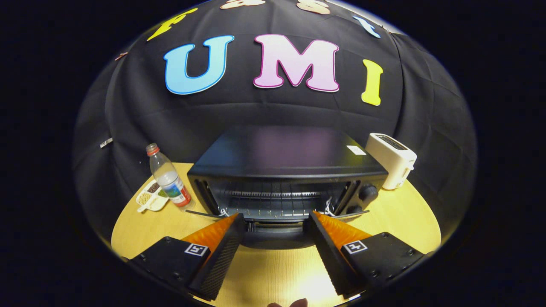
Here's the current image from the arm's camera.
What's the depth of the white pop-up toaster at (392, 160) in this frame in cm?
Approximately 36.1 cm
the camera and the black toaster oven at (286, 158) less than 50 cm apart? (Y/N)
Y
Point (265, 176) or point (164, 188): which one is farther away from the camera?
Point (164, 188)
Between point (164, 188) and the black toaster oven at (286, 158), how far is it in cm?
Approximately 28.0 cm
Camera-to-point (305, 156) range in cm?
Approximately 22.0 cm
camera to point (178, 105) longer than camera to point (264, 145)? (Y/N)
Y
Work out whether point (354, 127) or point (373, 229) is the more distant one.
Point (354, 127)
